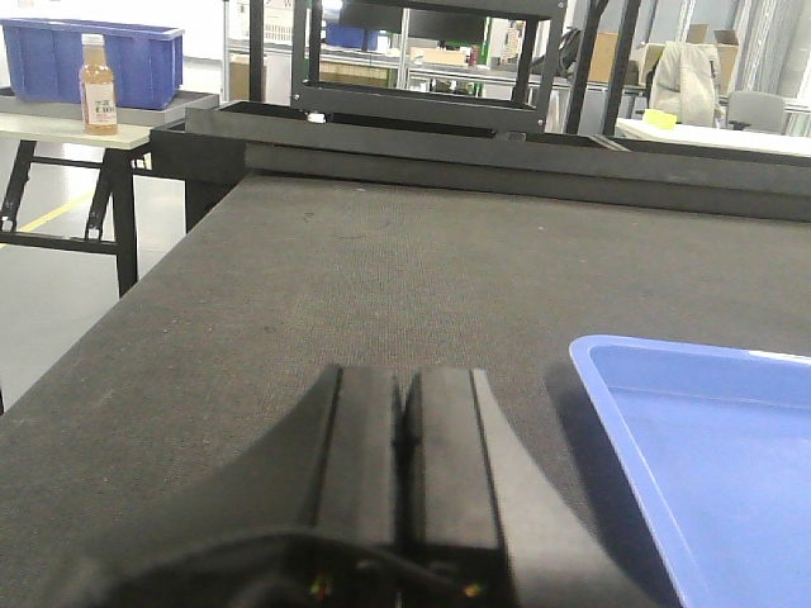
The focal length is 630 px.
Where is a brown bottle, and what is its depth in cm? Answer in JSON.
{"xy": [96, 85], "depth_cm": 115.7}
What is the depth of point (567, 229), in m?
0.798
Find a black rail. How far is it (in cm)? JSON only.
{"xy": [507, 152], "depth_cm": 94.8}
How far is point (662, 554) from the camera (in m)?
0.261
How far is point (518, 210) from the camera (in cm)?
86.8
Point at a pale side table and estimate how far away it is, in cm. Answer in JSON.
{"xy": [66, 128], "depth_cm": 119.2}
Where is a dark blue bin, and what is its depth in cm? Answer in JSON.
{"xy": [140, 69], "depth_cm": 128.2}
